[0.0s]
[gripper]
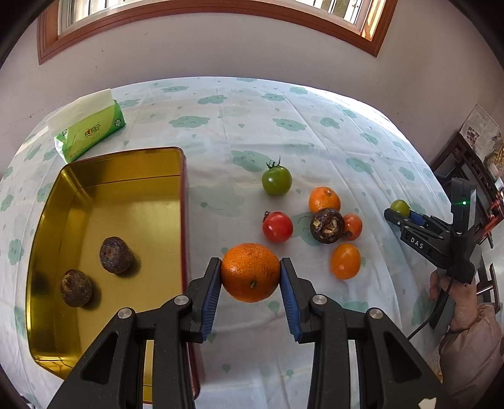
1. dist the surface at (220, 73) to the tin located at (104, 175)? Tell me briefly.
Roughly 25.7 inches.
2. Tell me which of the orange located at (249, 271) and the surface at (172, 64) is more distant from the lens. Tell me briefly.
Looks like the surface at (172, 64).
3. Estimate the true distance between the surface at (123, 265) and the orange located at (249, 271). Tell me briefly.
About 5.0 inches, straight-line.
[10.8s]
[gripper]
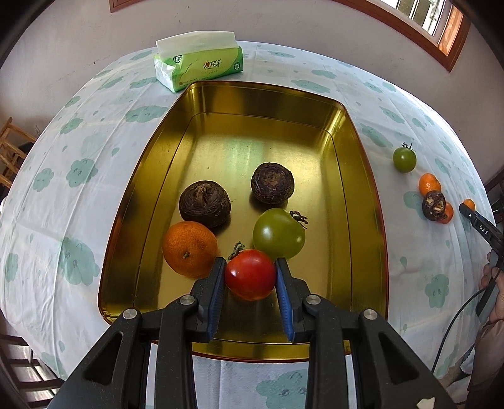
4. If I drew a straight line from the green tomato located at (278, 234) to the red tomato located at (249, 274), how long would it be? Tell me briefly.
1.4 inches or so.
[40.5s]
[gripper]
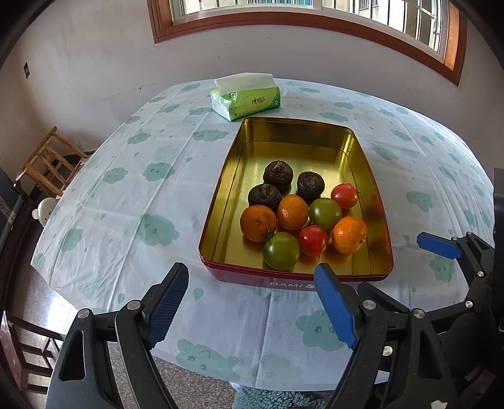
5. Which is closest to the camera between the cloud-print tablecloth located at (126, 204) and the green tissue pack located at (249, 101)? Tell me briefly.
Closer: the cloud-print tablecloth
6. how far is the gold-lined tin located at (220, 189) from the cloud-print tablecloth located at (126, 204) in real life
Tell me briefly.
Close to 6.7 inches.
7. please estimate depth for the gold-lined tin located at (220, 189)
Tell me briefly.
Maybe 7.9 inches.
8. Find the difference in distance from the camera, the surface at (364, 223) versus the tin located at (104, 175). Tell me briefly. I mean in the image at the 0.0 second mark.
By about 1.8 inches.
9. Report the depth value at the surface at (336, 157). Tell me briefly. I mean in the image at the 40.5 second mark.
Depth: 11.3 inches.
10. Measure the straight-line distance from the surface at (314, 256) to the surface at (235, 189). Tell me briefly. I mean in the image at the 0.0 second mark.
Best guess: 4.8 inches.
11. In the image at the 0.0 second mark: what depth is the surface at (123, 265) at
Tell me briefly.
The surface at (123, 265) sits about 5.7 inches away.
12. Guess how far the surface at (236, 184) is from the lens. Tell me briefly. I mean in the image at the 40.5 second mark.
It's about 10.3 inches away.
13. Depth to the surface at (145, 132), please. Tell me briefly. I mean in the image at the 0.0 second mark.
Maybe 10.9 inches.
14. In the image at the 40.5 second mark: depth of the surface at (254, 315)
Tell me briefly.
Maybe 6.6 inches.
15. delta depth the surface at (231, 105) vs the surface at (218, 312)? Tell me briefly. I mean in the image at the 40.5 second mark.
About 6.8 inches further away.
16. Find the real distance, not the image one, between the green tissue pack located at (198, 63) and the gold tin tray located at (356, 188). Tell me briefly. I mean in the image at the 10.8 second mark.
~10.9 inches
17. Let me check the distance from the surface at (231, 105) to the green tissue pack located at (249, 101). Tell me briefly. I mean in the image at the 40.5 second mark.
1.5 inches or so.
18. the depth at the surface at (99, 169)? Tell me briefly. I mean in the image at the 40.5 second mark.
The camera is 12.6 inches from the surface at (99, 169).
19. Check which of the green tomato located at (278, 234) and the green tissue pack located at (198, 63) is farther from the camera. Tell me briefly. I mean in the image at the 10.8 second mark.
Farther: the green tissue pack
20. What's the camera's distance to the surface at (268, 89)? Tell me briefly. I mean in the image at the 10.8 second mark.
Maybe 7.0 inches.
